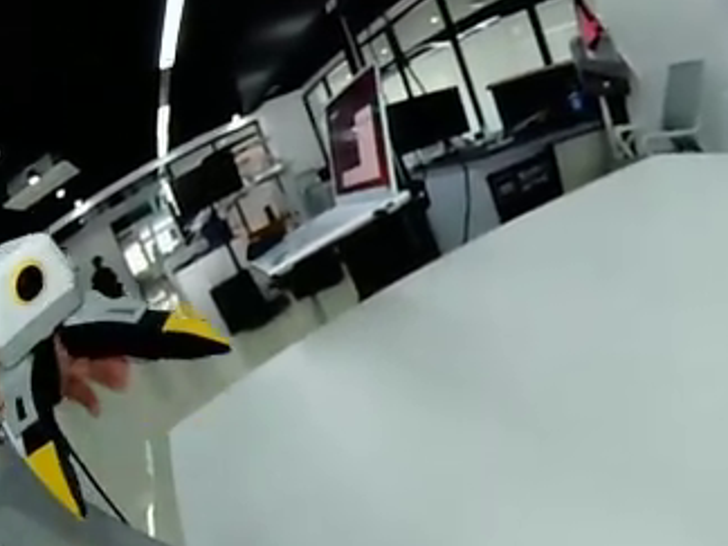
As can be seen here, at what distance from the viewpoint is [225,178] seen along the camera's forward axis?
3571mm

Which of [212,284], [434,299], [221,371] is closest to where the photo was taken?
[434,299]

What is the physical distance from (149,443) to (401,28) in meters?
4.182

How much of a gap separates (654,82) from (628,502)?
240.0cm

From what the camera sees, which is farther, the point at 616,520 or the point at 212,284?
the point at 212,284

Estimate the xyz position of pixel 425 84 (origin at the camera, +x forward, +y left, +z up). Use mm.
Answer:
(4419, -499, 1869)

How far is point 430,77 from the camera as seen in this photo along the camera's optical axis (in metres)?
4.355

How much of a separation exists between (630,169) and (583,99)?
1622 millimetres

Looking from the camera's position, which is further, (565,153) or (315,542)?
(565,153)

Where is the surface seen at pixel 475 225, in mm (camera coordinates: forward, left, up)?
(2212, -518, 229)

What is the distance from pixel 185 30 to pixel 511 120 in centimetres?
269.1

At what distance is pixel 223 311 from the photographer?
12.073ft

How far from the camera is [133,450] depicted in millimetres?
2620

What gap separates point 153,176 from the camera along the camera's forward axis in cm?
513.6

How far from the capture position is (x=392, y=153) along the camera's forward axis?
2.521ft

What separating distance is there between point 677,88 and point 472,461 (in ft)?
7.511

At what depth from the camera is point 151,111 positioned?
4288mm

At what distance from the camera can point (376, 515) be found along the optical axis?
0.941ft

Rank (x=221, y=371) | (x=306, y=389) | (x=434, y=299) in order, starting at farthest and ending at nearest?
1. (x=221, y=371)
2. (x=434, y=299)
3. (x=306, y=389)

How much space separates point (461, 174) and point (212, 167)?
2.183 m

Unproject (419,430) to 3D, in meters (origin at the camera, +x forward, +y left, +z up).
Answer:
(0.356, -0.041, -0.123)

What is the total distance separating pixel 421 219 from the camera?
0.939 m

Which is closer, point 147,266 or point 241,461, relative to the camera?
point 241,461
